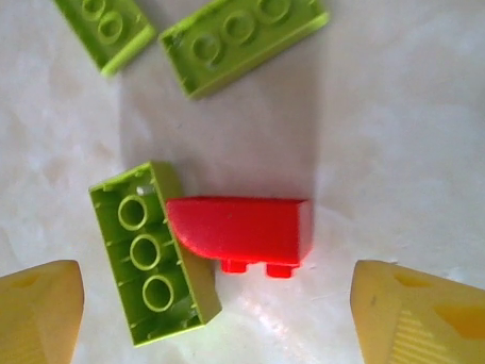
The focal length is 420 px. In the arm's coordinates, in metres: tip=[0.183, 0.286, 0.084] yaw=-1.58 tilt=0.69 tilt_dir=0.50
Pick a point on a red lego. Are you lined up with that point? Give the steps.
Red lego: pixel (241, 229)
Spot straight below the gripper: (268, 252)
Gap right in the picture ≈ -0.008 m
Gap up in the picture ≈ 0.007 m
Picture right, in the arm's axes = (cos(yaw), sin(yaw)) = (cos(-1.58), sin(-1.58)) = (-0.009, -1.000)
Picture up, in the arm's axes = (-sin(yaw), cos(yaw)) = (1.000, -0.009)
Move = gap right * picture right + gap up * picture up = -0.008 * (-0.009, -1.000) + 0.007 * (1.000, -0.009) = (0.007, 0.008) m
New position = tip + move = (0.183, 0.286) + (0.007, 0.008) = (0.190, 0.294) m
Length of the move = sqrt(0.007^2 + 0.008^2) = 0.011 m
Lined up (within 0.02 m)? 0.011 < 0.02, so yes
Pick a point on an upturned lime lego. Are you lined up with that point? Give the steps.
Upturned lime lego: pixel (153, 252)
Spot straight below the gripper: (268, 252)
Gap right in the picture ≈ -0.051 m
Gap up in the picture ≈ -0.005 m
Picture right, in the arm's axes = (cos(yaw), sin(yaw)) = (cos(-1.58), sin(-1.58)) = (-0.009, -1.000)
Picture up, in the arm's axes = (-sin(yaw), cos(yaw)) = (1.000, -0.009)
Move = gap right * picture right + gap up * picture up = -0.051 * (-0.009, -1.000) + (-0.005) * (1.000, -0.009) = (-0.005, 0.051) m
New position = tip + move = (0.183, 0.286) + (-0.005, 0.051) = (0.178, 0.337) m
Length of the move = sqrt((-0.005)^2 + 0.051^2) = 0.051 m
Lined up (within 0.02 m)? 0.051 >= 0.02, so no
